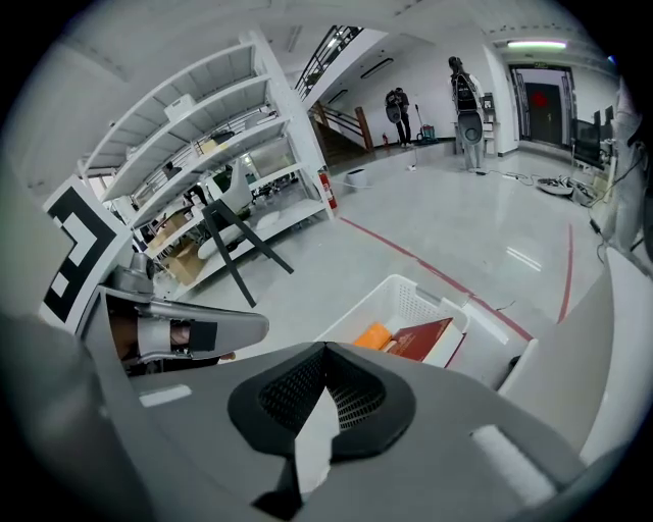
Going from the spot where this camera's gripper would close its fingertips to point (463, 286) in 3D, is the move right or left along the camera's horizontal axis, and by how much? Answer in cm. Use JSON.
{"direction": "right", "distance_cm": 58.6}

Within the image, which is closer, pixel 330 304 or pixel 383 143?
pixel 330 304

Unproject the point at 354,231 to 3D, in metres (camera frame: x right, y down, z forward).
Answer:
(0.217, -0.259, 1.168)

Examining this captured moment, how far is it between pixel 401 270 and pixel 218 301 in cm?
139.7

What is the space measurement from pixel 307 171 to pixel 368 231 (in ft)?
2.802

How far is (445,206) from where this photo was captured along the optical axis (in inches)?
39.24

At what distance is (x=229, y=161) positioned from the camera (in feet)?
4.333

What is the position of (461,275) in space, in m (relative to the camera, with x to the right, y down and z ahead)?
(0.606, 0.047, 0.561)

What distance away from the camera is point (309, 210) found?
56.48 inches

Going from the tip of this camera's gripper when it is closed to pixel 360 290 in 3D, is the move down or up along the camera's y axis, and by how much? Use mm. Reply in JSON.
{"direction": "down", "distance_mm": 67}

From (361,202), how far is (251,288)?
137.9 cm

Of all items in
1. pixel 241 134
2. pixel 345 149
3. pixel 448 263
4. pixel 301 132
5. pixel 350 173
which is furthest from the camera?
pixel 345 149

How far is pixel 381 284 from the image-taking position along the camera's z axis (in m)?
0.441

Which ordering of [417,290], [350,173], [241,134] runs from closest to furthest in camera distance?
[417,290]
[241,134]
[350,173]

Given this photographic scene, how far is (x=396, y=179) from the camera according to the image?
6.069ft

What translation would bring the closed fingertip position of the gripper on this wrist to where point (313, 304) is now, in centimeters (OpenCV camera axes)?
(-5.8, 14.6, 66.5)

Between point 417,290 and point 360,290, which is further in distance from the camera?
point 360,290

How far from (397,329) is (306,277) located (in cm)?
60.6

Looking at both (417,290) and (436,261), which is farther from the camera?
(436,261)

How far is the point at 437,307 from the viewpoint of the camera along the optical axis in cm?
35.5

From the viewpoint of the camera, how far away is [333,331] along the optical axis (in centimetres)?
40.2

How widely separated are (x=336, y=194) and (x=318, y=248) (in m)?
1.193

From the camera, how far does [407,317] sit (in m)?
0.496

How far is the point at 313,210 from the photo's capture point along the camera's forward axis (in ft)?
4.721

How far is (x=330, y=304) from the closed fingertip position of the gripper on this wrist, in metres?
0.643

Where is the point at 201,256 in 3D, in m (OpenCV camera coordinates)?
(-0.709, -0.051, 0.735)

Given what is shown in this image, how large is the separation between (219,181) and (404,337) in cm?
172.2
